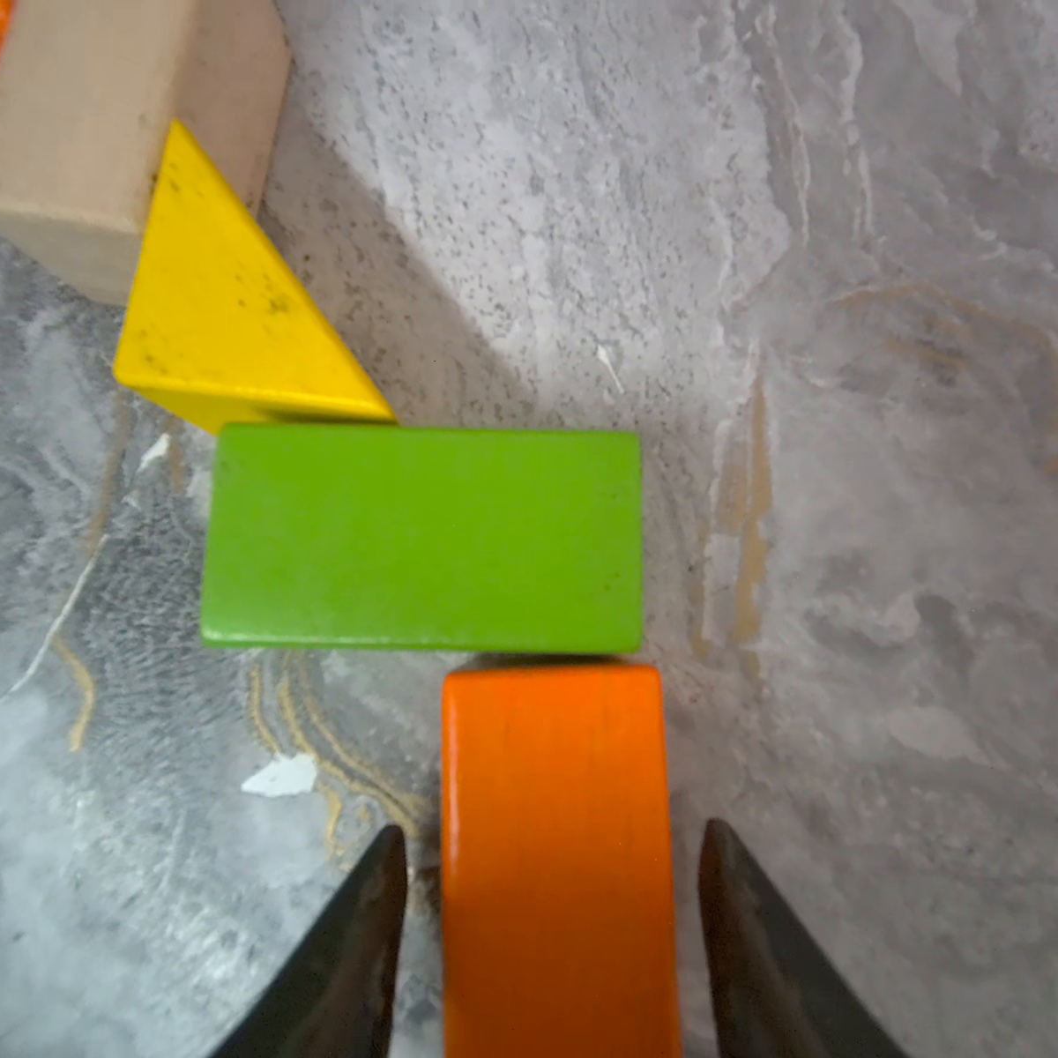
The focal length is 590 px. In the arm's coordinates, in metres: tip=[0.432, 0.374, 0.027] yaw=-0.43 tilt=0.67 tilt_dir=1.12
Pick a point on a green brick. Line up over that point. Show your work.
Green brick: pixel (390, 538)
Where the gripper would land: (562, 858)
Error right in the picture ≈ -0.024 m
Error up in the picture ≈ 0.045 m
Picture right, in the arm's axes = (cos(yaw), sin(yaw)) = (cos(-0.43), sin(-0.43)) = (0.909, -0.417)
Picture up, in the arm's axes = (-sin(yaw), cos(yaw)) = (0.417, 0.909)
Move = error right × picture right + error up × picture up = -0.024 × (0.909, -0.417) + 0.045 × (0.417, 0.909) = (-0.003, 0.051) m
Target = tip + move = (0.432, 0.374) + (-0.003, 0.051) = (0.429, 0.425) m
Length of the move = √((-0.003)² + 0.051²) = 0.051 m
Already lined up (within 0.02 m)? 0.051 ≥ 0.02, so no
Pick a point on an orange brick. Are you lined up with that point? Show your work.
Orange brick: pixel (554, 791)
Where the gripper would land: (562, 858)
Error right in the picture ≈ -0.001 m
Error up in the picture ≈ 0.014 m
Picture right, in the arm's axes = (cos(yaw), sin(yaw)) = (cos(-0.43), sin(-0.43)) = (0.909, -0.417)
Picture up, in the arm's axes = (-sin(yaw), cos(yaw)) = (0.417, 0.909)
Move = error right × picture right + error up × picture up = -0.001 × (0.909, -0.417) + 0.014 × (0.417, 0.909) = (0.005, 0.013) m
Target = tip + move = (0.432, 0.374) + (0.005, 0.013) = (0.437, 0.387) m
Length of the move = √(0.005² + 0.013²) = 0.014 m
Lined up (within 0.02 m)? 0.014 < 0.02, so yes
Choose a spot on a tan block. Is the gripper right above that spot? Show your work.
Tan block: pixel (108, 68)
Where the gripper would land: (562, 858)
Error right in the picture ≈ -0.072 m
Error up in the picture ≈ 0.114 m
Picture right, in the arm's axes = (cos(yaw), sin(yaw)) = (cos(-0.43), sin(-0.43)) = (0.909, -0.417)
Picture up, in the arm's axes = (-sin(yaw), cos(yaw)) = (0.417, 0.909)
Move = error right × picture right + error up × picture up = -0.072 × (0.909, -0.417) + 0.114 × (0.417, 0.909) = (-0.018, 0.134) m
Target = tip + move = (0.432, 0.374) + (-0.018, 0.134) = (0.414, 0.508) m
Length of the move = √((-0.018)² + 0.134²) = 0.135 m
Lined up (within 0.02 m)? 0.135 ≥ 0.02, so no
